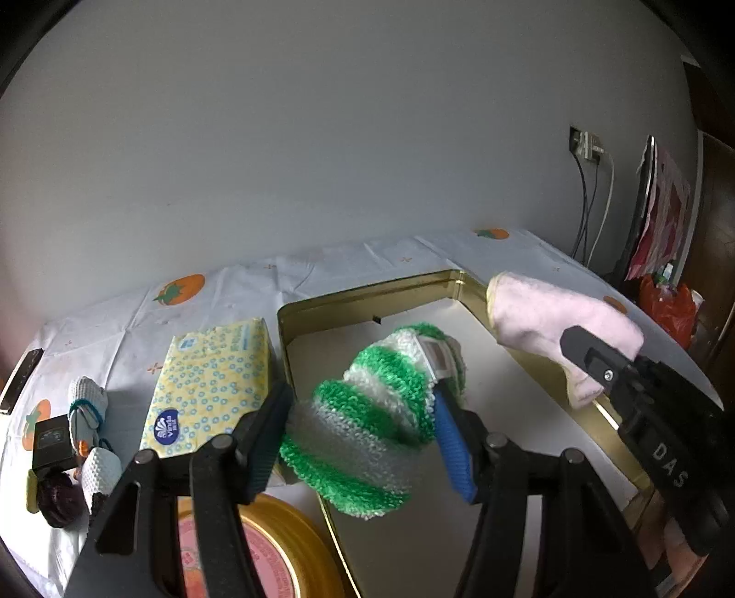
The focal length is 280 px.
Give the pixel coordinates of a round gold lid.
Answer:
(275, 552)

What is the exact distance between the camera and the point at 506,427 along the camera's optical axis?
0.184 meters

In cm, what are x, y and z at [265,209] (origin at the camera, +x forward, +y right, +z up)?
(41.8, -15.3, 17.2)

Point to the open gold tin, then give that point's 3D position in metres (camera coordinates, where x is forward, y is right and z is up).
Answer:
(367, 294), at (0.275, 0.008, 0.019)

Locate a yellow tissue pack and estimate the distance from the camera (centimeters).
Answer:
(212, 376), 17.2 centimeters

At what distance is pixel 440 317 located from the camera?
0.288 metres

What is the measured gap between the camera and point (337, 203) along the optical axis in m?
0.449

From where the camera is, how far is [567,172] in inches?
20.93

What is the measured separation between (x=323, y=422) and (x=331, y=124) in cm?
43.4

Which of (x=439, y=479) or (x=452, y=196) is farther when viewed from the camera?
(x=452, y=196)

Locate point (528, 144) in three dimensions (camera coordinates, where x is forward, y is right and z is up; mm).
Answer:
(466, 386, 386)

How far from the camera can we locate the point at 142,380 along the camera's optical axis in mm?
235

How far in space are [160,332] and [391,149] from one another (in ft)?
1.490

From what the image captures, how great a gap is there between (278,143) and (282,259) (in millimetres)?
194

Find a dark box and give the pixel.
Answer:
(53, 436)

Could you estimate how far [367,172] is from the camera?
43.1 cm

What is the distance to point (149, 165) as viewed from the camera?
1.006 ft

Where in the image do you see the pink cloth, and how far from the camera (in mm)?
[551,322], 130 mm

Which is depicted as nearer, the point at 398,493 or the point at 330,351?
the point at 398,493

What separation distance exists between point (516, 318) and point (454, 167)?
0.430m

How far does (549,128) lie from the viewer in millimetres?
449

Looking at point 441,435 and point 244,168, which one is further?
point 244,168
